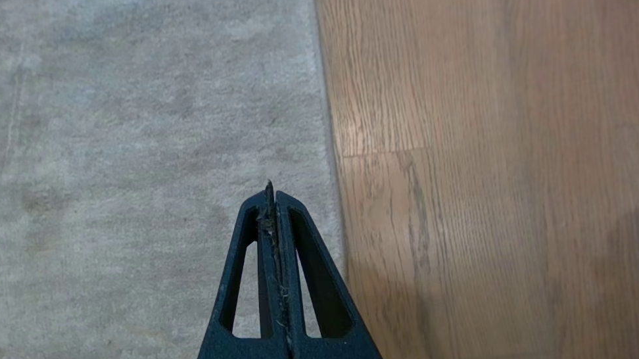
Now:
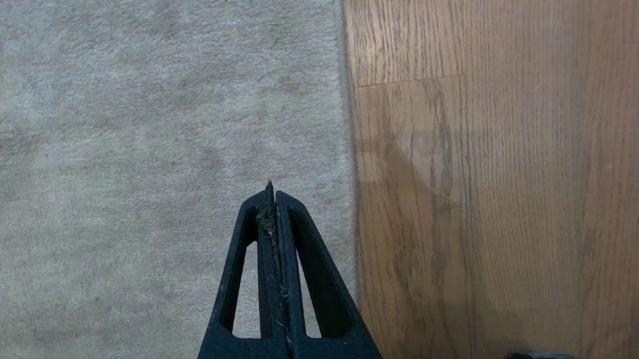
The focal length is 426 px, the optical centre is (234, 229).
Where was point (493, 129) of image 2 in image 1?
[459, 192]
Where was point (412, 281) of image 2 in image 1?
[400, 327]
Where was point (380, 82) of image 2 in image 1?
[361, 153]
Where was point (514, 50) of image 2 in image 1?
[470, 129]
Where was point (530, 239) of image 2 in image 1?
[503, 289]
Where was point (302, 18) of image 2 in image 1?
[294, 103]
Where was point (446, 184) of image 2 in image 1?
[424, 239]
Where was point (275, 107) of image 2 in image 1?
[273, 173]
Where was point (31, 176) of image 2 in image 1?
[61, 229]
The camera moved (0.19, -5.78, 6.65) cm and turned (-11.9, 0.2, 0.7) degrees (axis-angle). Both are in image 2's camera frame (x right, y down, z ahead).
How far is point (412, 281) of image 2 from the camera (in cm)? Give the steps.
In image 1: (400, 327)
Lens distortion: small
Without the rotation = (400, 327) rotated by (11.9, -0.2, -0.7) degrees = (395, 235)
Disparity in y = 235 - 281 = -46 px
Pixels from centre = 235 - 229 = 6 px
Depth = (focal length * move down - pixels from centre * move ahead) / disparity = (426 * (-5.78) - 6 * 6.65) / (-46) = (-2462.28 - 39.9) / (-46) = -2502.18 / (-46) = 54.4 cm
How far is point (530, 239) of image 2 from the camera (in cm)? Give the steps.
In image 1: (503, 289)
Lens distortion: small
Without the rotation = (503, 289) rotated by (11.9, -0.2, -0.7) degrees = (499, 197)
Disparity in y = 197 - 239 = -42 px
Pixels from centre = 197 - 229 = -32 px
Depth = (focal length * move down - pixels from centre * move ahead) / disparity = (426 * (-5.78) - (-32) * 6.65) / (-42) = (-2462.28 - (-212.8)) / (-42) = -2249.48 / (-42) = 53.6 cm
